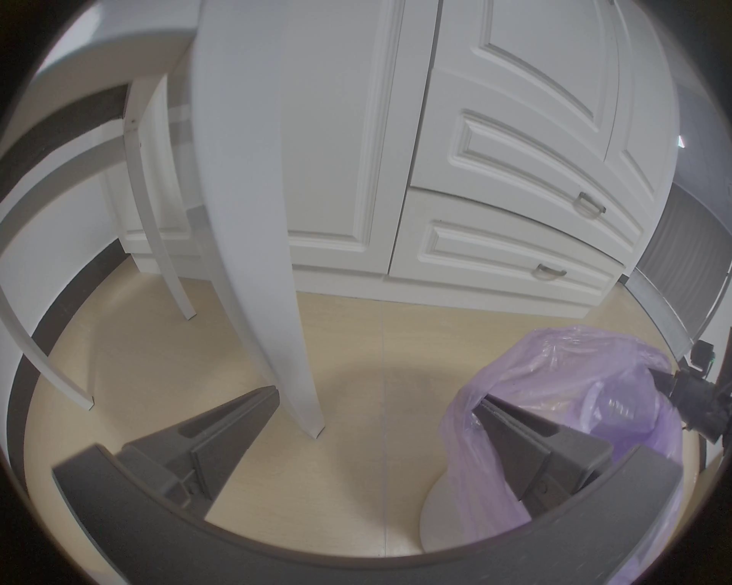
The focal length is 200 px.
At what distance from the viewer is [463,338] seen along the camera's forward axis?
1.335 ft

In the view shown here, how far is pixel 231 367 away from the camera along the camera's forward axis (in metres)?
0.296

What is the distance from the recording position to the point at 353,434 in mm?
249

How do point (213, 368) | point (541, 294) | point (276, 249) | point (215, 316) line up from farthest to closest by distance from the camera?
point (541, 294), point (215, 316), point (213, 368), point (276, 249)

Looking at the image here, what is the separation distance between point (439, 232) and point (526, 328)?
15.33 inches

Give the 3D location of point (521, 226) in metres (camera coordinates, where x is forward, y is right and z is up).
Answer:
(0.309, 0.303, 0.130)

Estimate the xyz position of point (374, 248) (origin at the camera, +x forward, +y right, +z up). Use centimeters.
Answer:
(36.3, 1.8, 8.4)

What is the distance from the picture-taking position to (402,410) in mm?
284

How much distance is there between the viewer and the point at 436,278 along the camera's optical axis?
405mm

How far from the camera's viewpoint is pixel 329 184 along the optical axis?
28.6cm

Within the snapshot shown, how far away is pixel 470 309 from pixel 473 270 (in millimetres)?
136

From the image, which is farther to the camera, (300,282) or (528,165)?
(300,282)

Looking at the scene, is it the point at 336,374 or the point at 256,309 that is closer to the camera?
the point at 256,309

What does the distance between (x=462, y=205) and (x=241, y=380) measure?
47.7 cm

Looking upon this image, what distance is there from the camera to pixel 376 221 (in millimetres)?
327

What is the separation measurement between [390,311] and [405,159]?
0.306 meters

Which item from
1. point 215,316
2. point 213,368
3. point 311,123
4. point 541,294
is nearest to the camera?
point 311,123

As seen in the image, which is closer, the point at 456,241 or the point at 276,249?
the point at 276,249

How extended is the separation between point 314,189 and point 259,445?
398mm

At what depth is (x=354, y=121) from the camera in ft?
0.729

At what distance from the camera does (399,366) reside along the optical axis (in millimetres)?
344

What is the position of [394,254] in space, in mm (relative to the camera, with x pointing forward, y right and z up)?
(370, 55, 74)

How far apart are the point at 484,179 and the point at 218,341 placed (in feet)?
1.836
